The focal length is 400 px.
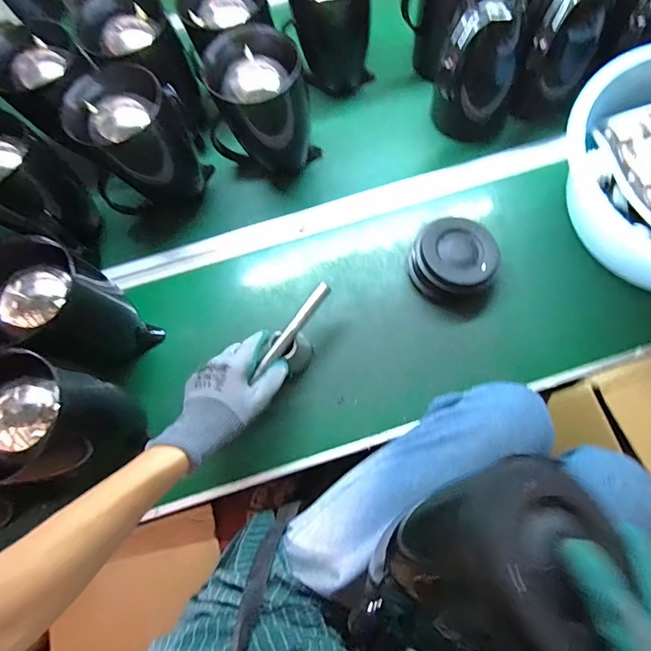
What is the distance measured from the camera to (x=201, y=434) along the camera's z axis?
1.440 feet

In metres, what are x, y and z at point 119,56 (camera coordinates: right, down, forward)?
(-0.285, -0.378, 0.576)

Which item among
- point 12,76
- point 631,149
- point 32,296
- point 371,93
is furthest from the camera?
point 371,93

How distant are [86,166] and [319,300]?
0.427m

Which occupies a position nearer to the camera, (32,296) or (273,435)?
(32,296)

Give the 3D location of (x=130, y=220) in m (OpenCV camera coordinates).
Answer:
(-0.327, -0.181, 0.712)

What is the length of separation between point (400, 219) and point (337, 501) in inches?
16.37

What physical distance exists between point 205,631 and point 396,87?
0.840m

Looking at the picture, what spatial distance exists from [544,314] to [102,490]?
0.596 meters

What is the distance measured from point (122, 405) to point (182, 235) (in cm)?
31.7

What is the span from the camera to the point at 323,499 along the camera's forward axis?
1.600ft

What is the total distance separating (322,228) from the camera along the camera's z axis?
647 millimetres

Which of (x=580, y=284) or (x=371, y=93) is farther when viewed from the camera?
(x=371, y=93)

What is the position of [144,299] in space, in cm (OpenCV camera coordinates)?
(-26.4, -4.0, 62.4)

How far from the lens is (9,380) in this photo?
1.432 ft

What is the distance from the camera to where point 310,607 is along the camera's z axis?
41.9cm

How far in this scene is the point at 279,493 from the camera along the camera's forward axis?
24.29 inches

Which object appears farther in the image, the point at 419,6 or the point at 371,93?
the point at 371,93

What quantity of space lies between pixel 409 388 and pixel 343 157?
0.416 m

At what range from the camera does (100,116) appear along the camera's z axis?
547 millimetres

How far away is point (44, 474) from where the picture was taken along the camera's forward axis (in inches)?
19.12

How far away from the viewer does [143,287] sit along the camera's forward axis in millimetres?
626

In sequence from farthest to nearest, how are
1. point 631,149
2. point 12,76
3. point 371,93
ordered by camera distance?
point 371,93 > point 12,76 > point 631,149
